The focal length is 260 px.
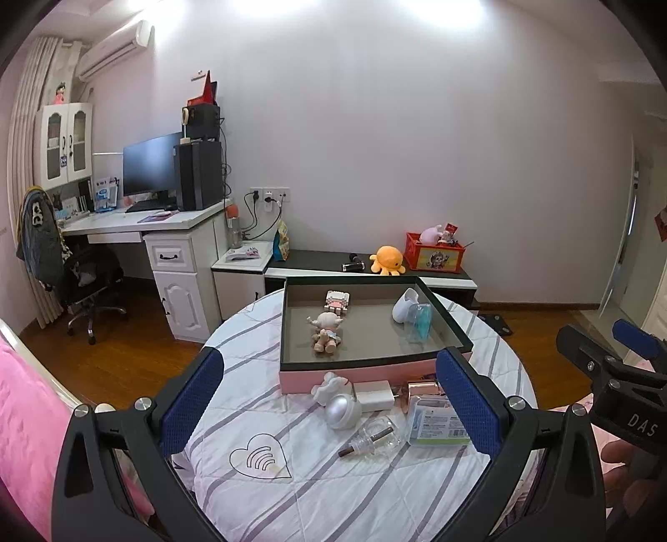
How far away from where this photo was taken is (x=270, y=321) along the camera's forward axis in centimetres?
46.1

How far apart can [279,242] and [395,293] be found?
3.221 feet

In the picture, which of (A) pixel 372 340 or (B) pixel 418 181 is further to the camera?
(B) pixel 418 181

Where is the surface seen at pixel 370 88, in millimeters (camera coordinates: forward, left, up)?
(1183, -247, 1069)

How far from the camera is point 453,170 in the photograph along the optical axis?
1.365 metres

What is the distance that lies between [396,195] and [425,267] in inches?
18.22

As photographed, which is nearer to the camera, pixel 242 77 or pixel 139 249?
pixel 242 77

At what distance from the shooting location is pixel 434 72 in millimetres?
1097

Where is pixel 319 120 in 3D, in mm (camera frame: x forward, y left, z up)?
(1285, 45, 880)

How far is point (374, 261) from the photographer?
1.409 m

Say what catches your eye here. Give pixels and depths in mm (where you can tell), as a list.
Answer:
- clear glass bottle (372, 438)
- clear plastic box (434, 425)
- pink tray (371, 329): 450 mm
- silver ball (342, 410): 260 mm
- small doll (327, 329): 408 mm
- white charger (372, 394): 305 mm

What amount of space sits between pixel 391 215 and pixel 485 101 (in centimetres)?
104.7

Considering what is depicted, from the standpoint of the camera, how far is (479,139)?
125.6cm

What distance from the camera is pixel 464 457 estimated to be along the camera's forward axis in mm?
217

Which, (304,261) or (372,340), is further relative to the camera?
(304,261)

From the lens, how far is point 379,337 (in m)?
0.431

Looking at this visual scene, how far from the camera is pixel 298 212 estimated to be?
152.5cm

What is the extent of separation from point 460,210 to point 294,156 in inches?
42.91
